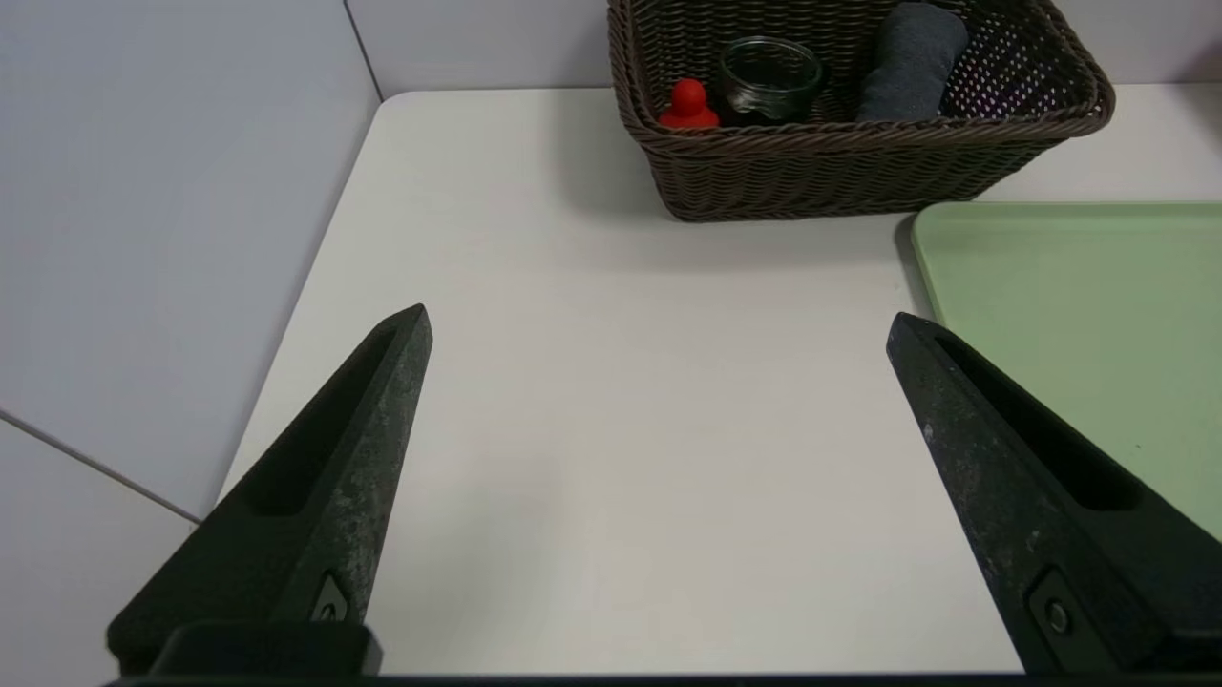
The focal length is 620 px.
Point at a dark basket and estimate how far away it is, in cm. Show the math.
Location: (829, 165)
Edges: (620, 110), (1111, 110)
Apparent span = 1111 - 620 = 491 px
Real span ~ 28.4 cm
Distance from the camera = focal length * real span / apparent span = 620 * 28.4 / 491 = 35.9 cm
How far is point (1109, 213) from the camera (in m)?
0.428
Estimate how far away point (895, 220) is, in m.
0.443
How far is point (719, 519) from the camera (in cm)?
32.5
